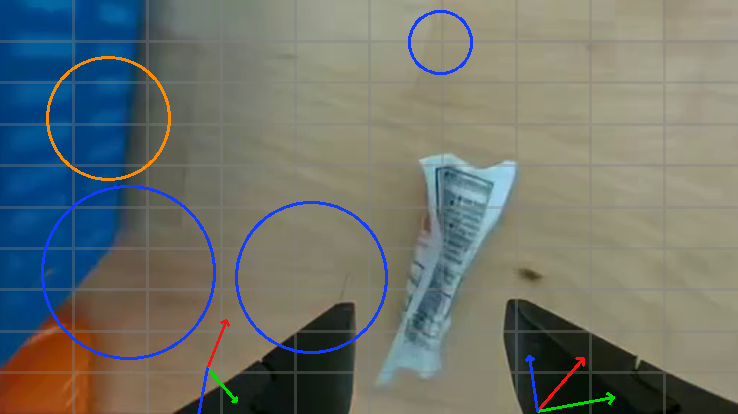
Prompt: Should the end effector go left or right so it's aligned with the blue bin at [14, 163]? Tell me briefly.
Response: The blue bin at [14, 163]? left.

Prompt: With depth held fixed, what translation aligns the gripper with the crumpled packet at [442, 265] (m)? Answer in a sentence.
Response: I'd say 0.005 metres right and 0.008 metres up.

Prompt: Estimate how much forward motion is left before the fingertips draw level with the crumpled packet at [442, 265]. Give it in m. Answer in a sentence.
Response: The crumpled packet at [442, 265] is 0.012 metres ahead.

